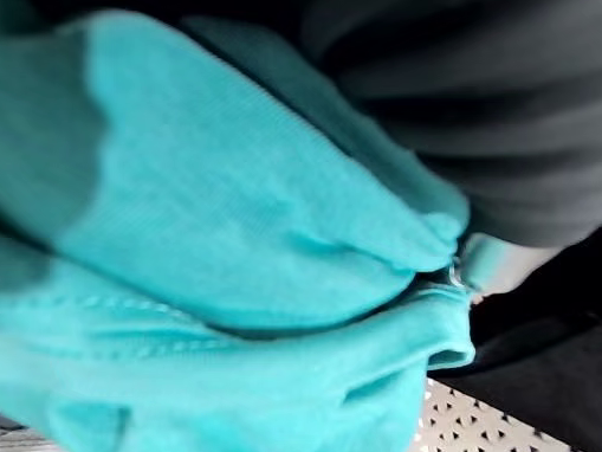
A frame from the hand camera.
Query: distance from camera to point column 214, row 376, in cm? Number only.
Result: 7
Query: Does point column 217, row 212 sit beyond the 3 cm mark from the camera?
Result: Yes.
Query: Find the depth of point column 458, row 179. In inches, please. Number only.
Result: 3
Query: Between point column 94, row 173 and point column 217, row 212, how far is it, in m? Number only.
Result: 0.02
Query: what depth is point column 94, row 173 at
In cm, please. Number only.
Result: 6
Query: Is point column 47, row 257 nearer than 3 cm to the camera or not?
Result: No.
